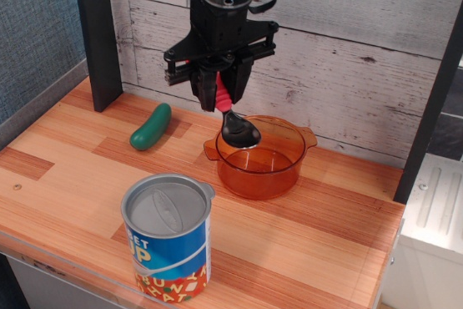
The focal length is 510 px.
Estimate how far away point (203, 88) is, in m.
0.43
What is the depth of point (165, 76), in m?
0.42
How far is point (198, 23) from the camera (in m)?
0.41
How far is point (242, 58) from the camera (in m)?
0.43
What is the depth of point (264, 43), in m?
0.44
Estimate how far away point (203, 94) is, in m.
0.43
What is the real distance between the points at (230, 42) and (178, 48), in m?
0.04
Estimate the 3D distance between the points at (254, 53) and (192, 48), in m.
0.06
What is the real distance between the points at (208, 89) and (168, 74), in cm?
3.8
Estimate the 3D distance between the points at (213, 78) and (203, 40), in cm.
3.1
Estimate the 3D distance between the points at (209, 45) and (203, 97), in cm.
4.8
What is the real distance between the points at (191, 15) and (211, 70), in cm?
4.8
